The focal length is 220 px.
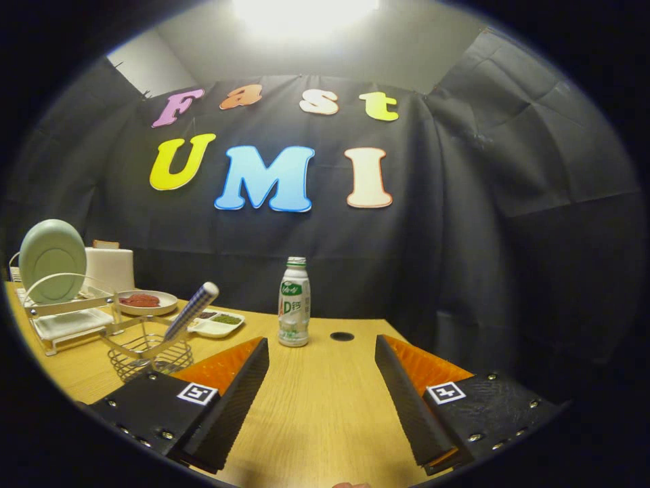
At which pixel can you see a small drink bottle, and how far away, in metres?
[294,303], 0.395 metres

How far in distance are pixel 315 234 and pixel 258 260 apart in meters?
0.224

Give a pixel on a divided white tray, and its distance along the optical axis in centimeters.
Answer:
(217, 322), 43.5 centimeters

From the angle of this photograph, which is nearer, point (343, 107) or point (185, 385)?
point (185, 385)

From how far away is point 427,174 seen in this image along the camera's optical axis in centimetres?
77.3

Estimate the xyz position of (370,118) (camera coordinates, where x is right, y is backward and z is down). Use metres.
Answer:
(0.208, -0.863, -0.673)

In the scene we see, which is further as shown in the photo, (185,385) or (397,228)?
(397,228)

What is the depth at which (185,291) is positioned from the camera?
688mm

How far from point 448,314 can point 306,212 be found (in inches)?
25.45

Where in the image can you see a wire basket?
[148,352]

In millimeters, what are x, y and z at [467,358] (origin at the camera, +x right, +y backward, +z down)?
(456, -508, 413)

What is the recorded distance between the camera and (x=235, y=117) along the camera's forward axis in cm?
81.7

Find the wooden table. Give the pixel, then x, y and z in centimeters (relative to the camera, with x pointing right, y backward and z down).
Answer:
(321,400), at (-0.5, -20.0, 21.2)

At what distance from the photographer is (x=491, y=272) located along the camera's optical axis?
0.523 metres

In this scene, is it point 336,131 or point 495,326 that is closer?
point 495,326

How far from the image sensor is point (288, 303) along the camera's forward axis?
392 mm

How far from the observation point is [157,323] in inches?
14.26

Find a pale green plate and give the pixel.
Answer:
(52, 260)

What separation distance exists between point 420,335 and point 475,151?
2.631 feet

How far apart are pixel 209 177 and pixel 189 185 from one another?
0.094 meters

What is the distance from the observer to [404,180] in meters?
0.788

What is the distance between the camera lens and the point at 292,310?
1.286ft

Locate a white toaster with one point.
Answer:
[108, 268]
